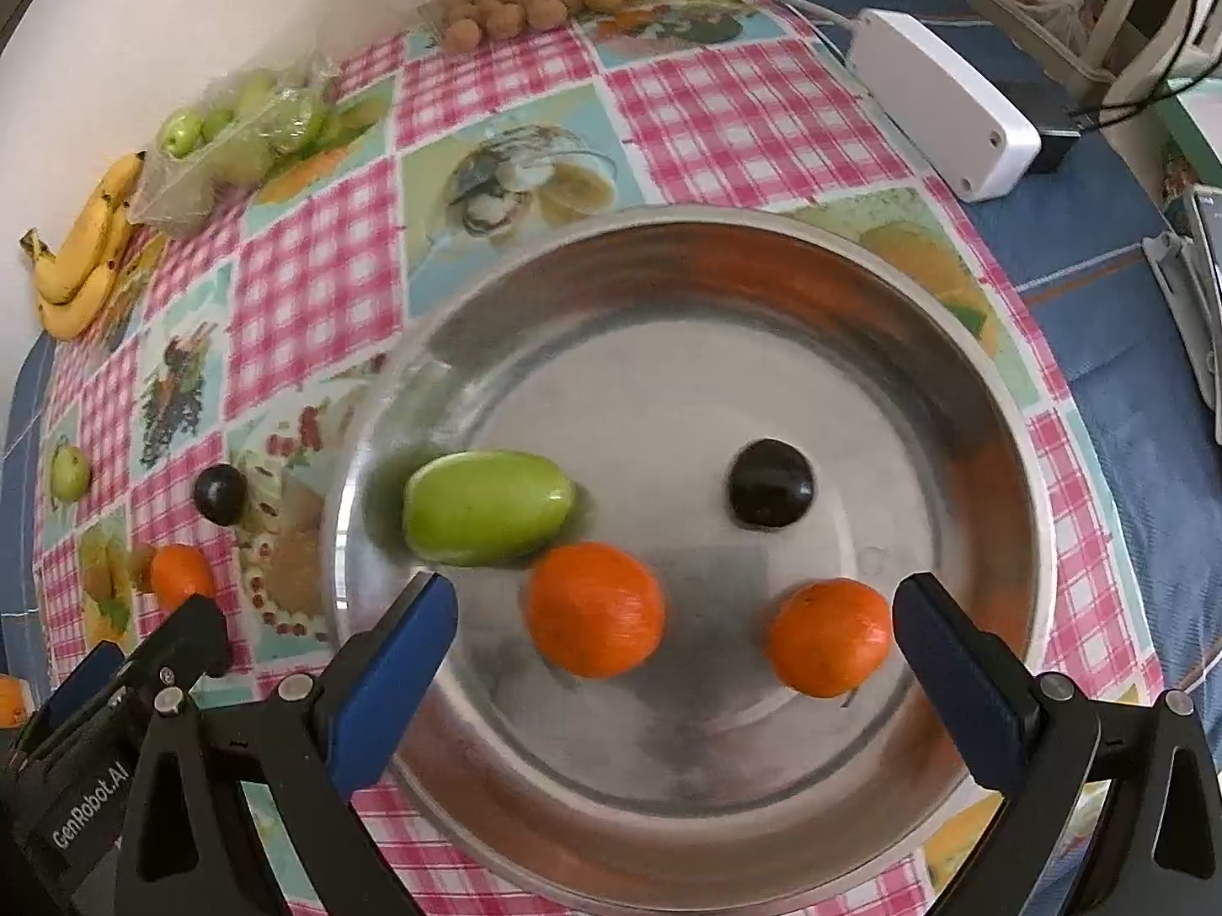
Q1. Looking at a see-through print of this image from the printed side, is the dark plum to the right or left of the green fruit at x=482, y=507?
A1. right

Q2. In the camera's view, should the gripper head right or left to get from the dark plum to the green fruit at x=482, y=507?
A2. left

